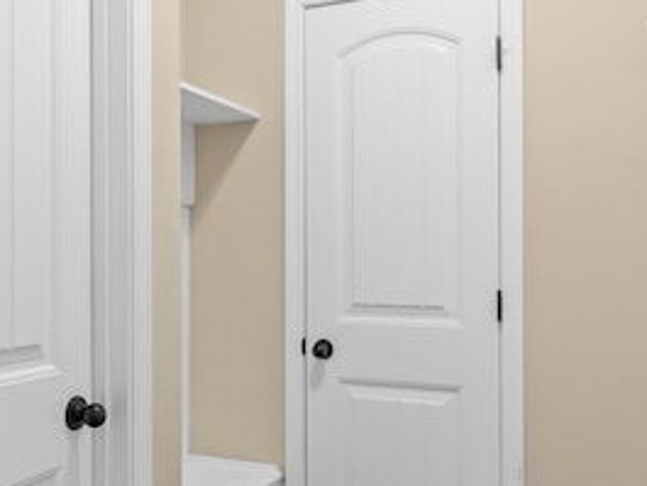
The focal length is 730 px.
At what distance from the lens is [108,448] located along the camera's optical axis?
1368 millimetres

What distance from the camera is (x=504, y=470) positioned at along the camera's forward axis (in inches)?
86.1

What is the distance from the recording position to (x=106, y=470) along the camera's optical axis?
1.37 metres

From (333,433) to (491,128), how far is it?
1057 millimetres

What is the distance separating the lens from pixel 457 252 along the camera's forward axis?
2.25m

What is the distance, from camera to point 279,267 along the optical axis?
7.97 ft

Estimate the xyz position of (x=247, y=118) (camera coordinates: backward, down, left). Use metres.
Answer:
(-2.44, -0.41, 0.26)

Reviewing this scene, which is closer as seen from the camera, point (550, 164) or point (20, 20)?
point (20, 20)

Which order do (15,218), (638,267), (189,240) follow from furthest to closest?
(189,240) → (638,267) → (15,218)

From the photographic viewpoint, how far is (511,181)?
2.20 metres

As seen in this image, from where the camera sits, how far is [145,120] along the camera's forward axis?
1.40m

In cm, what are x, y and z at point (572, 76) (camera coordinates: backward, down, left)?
(-217, -46, -68)

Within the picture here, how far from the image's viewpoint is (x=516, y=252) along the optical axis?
2192 mm

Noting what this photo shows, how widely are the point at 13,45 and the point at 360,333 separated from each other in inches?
57.4

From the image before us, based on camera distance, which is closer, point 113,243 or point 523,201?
point 113,243

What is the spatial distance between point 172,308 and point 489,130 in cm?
116

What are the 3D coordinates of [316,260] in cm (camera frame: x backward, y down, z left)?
(-238, 6, 4)

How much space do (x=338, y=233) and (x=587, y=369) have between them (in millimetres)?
816

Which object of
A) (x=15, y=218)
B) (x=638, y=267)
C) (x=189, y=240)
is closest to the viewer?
(x=15, y=218)

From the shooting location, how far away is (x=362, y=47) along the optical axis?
237cm

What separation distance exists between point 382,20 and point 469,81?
1.12 ft

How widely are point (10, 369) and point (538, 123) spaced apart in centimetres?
163
